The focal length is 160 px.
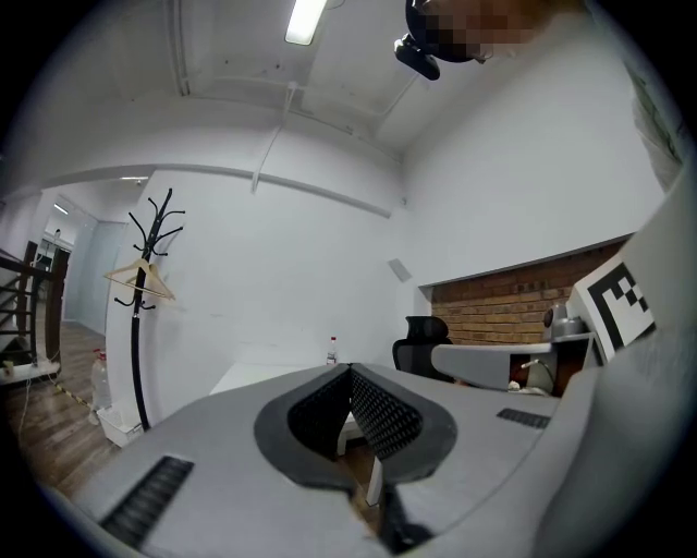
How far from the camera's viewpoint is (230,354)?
0.88 meters

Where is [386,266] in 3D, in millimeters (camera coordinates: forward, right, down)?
(1489, 343, -105)

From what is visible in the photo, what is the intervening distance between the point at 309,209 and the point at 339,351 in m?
1.17

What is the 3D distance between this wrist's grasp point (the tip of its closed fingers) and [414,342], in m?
1.00

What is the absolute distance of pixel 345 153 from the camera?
1535mm

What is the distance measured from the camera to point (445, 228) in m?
1.17

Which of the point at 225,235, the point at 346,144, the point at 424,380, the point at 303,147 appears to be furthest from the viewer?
the point at 346,144

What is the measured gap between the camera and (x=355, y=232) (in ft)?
4.72

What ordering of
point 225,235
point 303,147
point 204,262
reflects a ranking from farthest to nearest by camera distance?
point 303,147
point 225,235
point 204,262

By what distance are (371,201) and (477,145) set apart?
1047 millimetres

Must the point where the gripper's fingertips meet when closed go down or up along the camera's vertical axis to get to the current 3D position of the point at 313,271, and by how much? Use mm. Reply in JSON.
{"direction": "up", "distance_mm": 98}

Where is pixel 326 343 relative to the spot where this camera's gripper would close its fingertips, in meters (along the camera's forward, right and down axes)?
(1.035, -0.174, 0.429)

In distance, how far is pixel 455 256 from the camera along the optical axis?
1064mm

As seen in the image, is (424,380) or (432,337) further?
(432,337)

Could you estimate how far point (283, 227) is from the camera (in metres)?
1.20

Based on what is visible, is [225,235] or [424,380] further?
[225,235]

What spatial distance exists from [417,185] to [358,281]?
1.20 m

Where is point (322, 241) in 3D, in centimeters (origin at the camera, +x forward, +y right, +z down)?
(130.3, -21.0, -29.6)

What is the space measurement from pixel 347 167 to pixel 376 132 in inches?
30.34

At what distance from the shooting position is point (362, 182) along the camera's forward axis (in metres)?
1.52

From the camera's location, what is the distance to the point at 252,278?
1044 mm

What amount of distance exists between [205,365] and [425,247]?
1.90 metres

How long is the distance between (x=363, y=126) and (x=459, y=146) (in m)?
1.30

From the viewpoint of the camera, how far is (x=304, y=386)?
2.86 inches

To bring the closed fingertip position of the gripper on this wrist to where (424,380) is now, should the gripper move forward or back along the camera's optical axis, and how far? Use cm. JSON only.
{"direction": "back", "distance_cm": 3.7}

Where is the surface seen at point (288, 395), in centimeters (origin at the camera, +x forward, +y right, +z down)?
(6.2, -2.7, 5.3)

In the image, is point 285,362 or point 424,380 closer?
point 424,380
